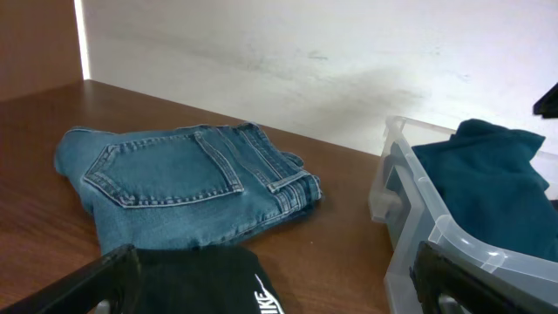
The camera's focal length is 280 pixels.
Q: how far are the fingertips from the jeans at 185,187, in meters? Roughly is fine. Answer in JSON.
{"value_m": 0.24}
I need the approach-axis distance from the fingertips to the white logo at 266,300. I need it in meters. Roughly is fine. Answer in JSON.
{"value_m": 0.08}
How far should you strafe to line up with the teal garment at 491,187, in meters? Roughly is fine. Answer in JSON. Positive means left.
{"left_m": -0.22}
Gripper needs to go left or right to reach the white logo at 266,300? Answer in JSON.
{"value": "left"}
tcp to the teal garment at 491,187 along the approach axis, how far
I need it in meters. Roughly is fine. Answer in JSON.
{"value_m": 0.18}
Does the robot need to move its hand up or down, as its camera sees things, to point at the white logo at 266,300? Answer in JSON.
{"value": "down"}
